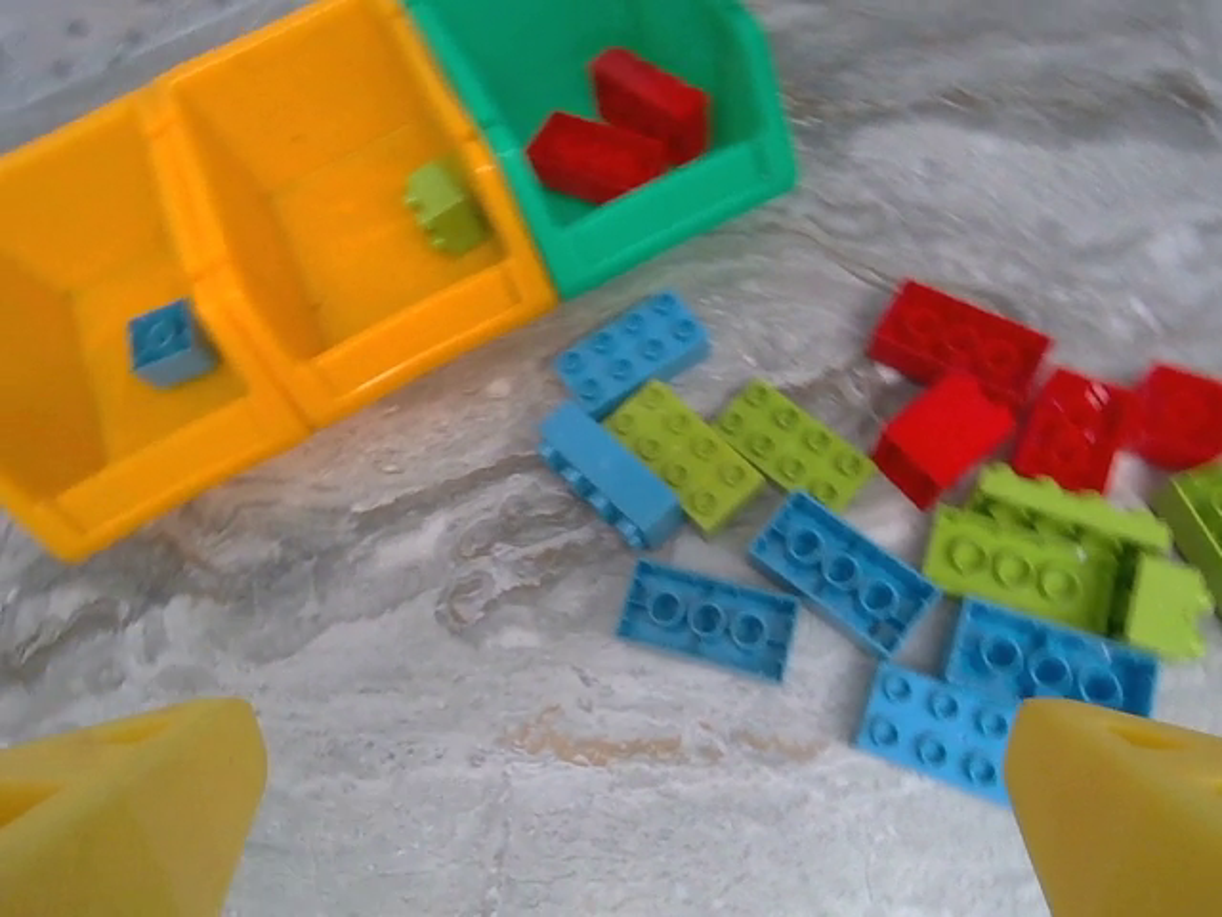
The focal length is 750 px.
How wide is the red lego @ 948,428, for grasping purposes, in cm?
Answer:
4.6 centimeters
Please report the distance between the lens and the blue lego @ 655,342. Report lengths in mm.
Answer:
323 millimeters
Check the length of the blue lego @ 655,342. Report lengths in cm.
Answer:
6.2 centimeters
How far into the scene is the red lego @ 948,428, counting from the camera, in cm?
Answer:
28.0 centimeters
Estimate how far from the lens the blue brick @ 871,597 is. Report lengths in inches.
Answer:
11.0 inches
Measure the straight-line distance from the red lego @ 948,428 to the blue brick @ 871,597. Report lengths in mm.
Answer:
69 millimeters
